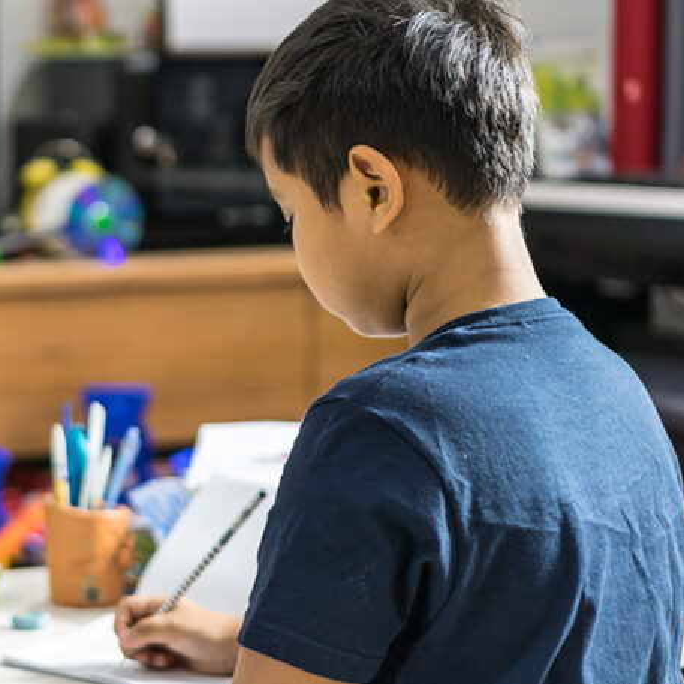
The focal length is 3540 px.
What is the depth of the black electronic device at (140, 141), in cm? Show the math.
Edge pixels: (13, 180), (264, 180)
Physical size across the view: about 33.9 cm
Size in the image = 264 - 13 = 251 px
Distance = focal length * physical size / size in the image = 3540 * 33.9 / 251 = 478.1 cm
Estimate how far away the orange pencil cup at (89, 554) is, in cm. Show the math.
Edge pixels: (90, 509), (90, 608)
Physical size across the view: about 9.6 cm
Size in the image = 608 - 509 = 99 px
Distance = focal length * physical size / size in the image = 3540 * 9.6 / 99 = 343.3 cm
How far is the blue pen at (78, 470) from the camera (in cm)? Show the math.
Edge pixels: (77, 425), (77, 505)
Physical size across the view: about 7.9 cm
Size in the image = 505 - 425 = 80 px
Distance = focal length * physical size / size in the image = 3540 * 7.9 / 80 = 349.6 cm
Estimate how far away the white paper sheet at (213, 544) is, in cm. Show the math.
Edge pixels: (225, 475), (194, 601)
Physical size across the view: about 12.3 cm
Size in the image = sqrt((225 - 194)^2 + (601 - 475)^2) = 130 px
Distance = focal length * physical size / size in the image = 3540 * 12.3 / 130 = 334.9 cm
